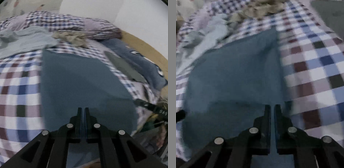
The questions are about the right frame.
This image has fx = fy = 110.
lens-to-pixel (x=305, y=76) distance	169 millimetres
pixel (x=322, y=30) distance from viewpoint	238 millimetres
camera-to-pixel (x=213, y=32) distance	596 millimetres
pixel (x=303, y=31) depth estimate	277 millimetres
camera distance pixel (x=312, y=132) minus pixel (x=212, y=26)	-525 millimetres
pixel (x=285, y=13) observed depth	400 millimetres
